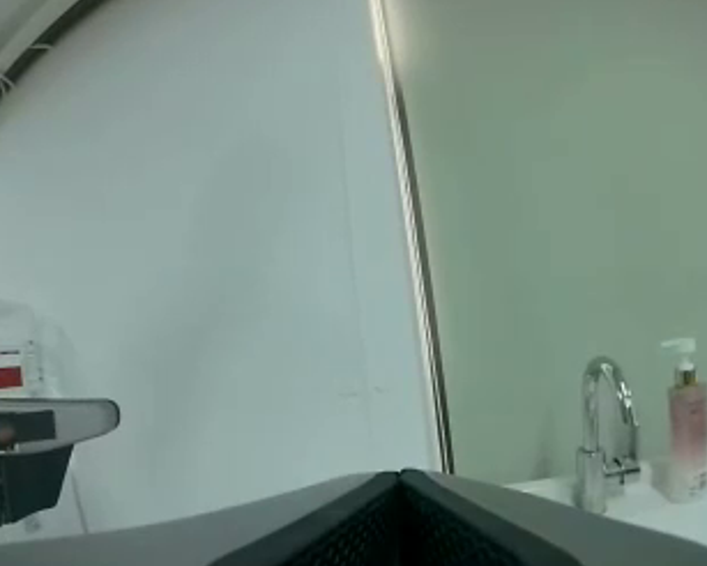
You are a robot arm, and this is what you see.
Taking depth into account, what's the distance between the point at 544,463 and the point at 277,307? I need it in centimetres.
65.9
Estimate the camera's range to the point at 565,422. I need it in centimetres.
63.1
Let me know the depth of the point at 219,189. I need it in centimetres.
77.1
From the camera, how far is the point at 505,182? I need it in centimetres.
74.5
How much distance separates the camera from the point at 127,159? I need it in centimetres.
90.8
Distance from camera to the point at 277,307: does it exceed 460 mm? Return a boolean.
True
